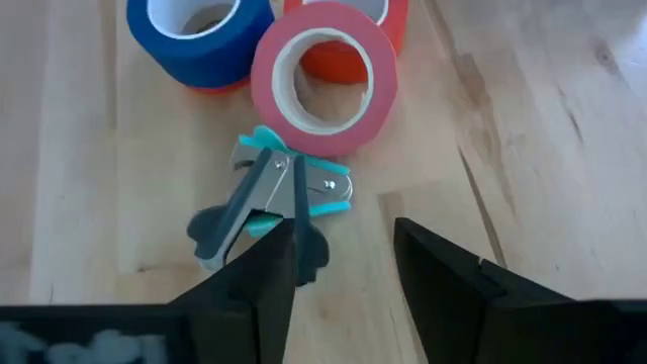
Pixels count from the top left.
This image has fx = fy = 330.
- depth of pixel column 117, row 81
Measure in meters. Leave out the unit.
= 0.192
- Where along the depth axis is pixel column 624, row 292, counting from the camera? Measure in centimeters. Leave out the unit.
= 13.6
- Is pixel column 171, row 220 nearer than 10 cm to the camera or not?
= No.
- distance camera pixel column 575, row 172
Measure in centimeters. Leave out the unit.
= 15.1
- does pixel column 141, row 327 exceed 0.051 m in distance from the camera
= No.
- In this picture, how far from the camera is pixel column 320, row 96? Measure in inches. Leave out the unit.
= 6.9
